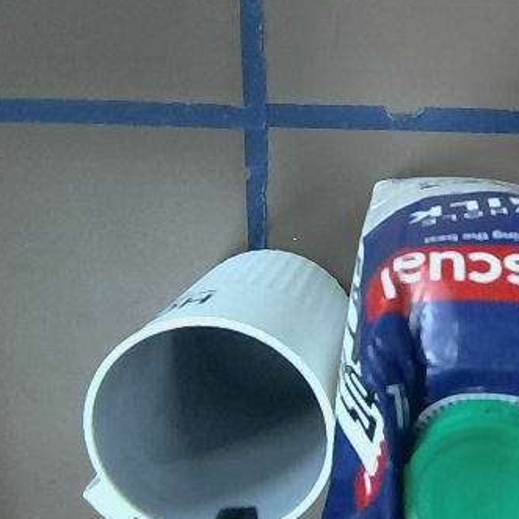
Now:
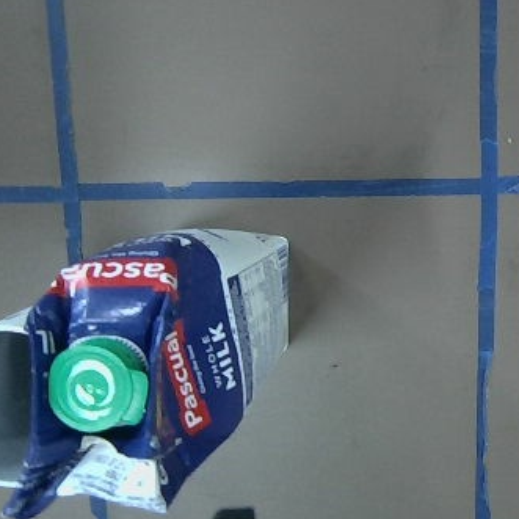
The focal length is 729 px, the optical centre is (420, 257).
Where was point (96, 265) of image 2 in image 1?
[453, 257]
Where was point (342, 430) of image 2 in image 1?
out of view
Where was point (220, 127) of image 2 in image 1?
[473, 30]
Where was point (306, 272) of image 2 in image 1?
out of view
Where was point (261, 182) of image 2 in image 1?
out of view
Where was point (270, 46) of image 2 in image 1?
out of view
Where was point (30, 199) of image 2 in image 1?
[199, 123]
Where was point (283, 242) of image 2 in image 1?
out of view
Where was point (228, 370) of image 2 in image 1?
out of view
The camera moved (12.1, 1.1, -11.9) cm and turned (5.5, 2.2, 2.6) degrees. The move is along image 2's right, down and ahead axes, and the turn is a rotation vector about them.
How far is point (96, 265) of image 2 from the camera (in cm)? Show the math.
In image 1: (453, 257)
Lens distortion: small
With the camera's turn undone = (453, 257) rotated by (-5.5, -2.2, -2.6) degrees = (427, 326)
Disparity in x = 427 − 96 = 331 px
Pixels from centre = 427 − 420 = 7 px
Depth = (focal length × move right − pixels from centre × move ahead) / disparity = (729 × 12.1 − 7 × (-11.9)) / 331 = (8820.9 − (-83.3)) / 331 = 8904.2 / 331 = 26.9 cm
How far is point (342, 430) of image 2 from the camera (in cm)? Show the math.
In image 1: out of view, so can't triangulate
Depth ≈ 45.3 cm
